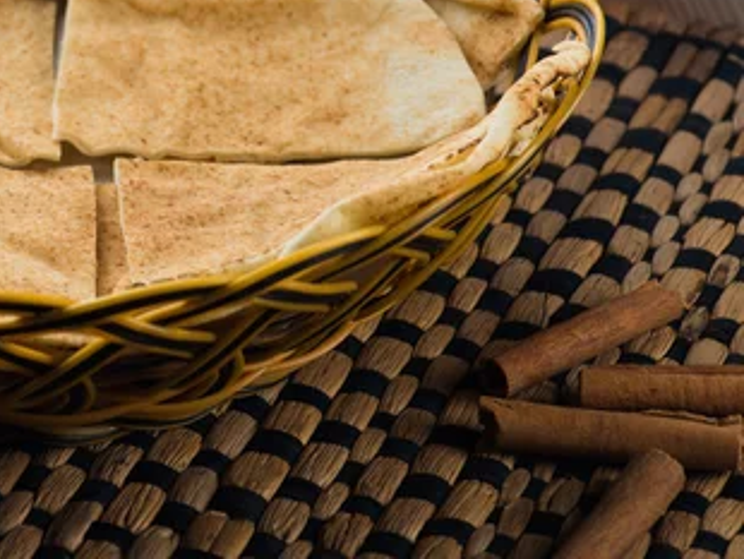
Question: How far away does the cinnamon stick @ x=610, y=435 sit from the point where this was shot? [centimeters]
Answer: 65.1

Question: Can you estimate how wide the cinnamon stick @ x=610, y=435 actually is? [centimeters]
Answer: 1.1

